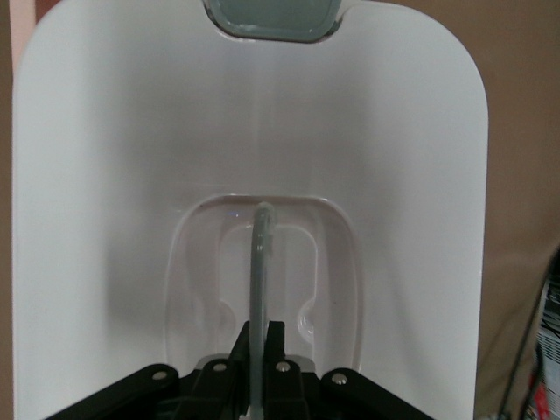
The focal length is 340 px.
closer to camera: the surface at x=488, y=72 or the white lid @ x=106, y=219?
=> white lid @ x=106, y=219
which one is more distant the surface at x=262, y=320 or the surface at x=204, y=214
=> surface at x=204, y=214
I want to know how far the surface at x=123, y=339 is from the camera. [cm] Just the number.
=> 18.0
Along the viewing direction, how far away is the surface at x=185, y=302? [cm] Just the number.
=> 18.8
